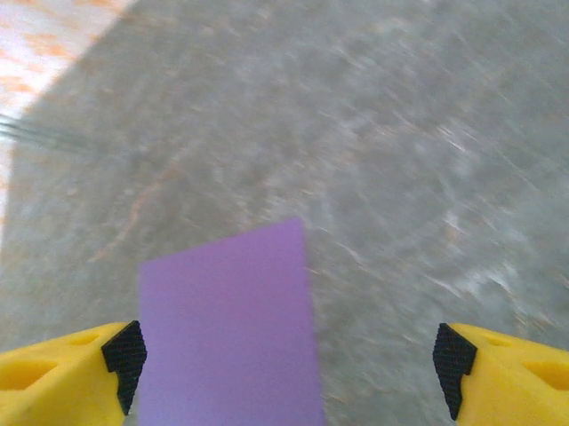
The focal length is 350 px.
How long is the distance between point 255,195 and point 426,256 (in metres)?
0.124

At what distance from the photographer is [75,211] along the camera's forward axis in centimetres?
44.0

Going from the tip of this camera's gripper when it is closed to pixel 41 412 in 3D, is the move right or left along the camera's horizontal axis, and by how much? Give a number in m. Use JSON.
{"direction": "left", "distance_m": 0.042}

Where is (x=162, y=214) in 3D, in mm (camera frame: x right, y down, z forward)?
(-115, 4, 317)

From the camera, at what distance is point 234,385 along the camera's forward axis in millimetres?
233

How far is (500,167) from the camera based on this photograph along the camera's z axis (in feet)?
0.512

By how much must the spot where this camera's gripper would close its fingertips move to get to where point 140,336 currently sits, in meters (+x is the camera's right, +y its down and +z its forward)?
(-0.041, -0.001, 0.001)

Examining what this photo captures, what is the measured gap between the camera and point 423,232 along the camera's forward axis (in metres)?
0.173

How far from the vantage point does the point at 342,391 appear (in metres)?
0.186

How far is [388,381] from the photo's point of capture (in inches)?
6.76

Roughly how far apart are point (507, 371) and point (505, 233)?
0.336ft

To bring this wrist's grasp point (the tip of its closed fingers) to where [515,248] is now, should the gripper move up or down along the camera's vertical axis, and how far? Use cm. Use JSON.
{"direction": "up", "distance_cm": 1.8}

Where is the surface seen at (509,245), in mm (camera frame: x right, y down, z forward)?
(96, 15, 149)

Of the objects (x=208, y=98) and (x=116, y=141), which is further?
(x=116, y=141)

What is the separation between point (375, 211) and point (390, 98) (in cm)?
6.5

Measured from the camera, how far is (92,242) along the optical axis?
396 mm

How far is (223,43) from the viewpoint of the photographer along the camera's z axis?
0.300m

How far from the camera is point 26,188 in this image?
58.1cm

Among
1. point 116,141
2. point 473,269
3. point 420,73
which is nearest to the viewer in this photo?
point 473,269

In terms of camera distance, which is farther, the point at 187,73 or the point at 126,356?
the point at 187,73

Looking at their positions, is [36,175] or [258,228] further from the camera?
[36,175]

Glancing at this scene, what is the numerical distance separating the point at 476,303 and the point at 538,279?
1.03 inches

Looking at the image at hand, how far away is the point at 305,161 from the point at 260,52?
4.19 inches

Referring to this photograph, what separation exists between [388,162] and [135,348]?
15.1cm

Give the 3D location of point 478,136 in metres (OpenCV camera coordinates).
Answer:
(0.090, -0.035, 0.164)

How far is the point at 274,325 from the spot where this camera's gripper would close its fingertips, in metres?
0.133

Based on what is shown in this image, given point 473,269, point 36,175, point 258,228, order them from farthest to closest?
point 36,175 > point 258,228 > point 473,269
